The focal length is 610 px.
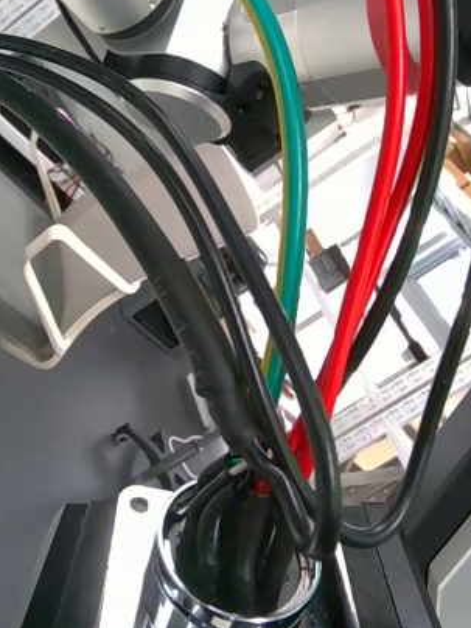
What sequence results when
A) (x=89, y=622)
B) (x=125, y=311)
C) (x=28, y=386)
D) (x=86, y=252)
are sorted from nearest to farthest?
(x=89, y=622) < (x=86, y=252) < (x=28, y=386) < (x=125, y=311)

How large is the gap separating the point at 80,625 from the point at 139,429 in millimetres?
2374

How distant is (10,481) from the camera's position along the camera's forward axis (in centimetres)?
167.6

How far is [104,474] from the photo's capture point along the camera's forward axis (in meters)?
2.085

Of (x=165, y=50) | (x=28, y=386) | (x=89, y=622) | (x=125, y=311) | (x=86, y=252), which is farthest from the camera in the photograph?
(x=125, y=311)

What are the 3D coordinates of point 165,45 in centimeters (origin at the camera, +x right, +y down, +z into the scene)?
(-4.2, -16.1, 35.2)

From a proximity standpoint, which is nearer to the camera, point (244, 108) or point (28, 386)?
point (244, 108)

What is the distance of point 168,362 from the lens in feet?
9.677

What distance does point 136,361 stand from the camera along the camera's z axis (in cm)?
266.6

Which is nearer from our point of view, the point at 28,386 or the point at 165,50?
the point at 165,50

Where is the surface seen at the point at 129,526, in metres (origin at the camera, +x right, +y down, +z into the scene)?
(-0.017, 0.034, 0.102)

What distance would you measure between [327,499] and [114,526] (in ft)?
0.115

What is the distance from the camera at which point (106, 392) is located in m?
2.324

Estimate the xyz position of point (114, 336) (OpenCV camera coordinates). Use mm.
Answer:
(-507, 88, 2590)

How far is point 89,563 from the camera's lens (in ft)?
0.317

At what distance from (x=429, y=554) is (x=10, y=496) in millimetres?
1665

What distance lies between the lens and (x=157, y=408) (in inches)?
104.00

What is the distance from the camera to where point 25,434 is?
1814mm

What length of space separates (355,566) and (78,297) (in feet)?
3.966

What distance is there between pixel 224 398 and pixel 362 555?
3.5 cm

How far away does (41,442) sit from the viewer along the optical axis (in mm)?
1867

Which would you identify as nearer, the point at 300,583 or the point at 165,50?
the point at 300,583

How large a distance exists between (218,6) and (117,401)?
2.122 m
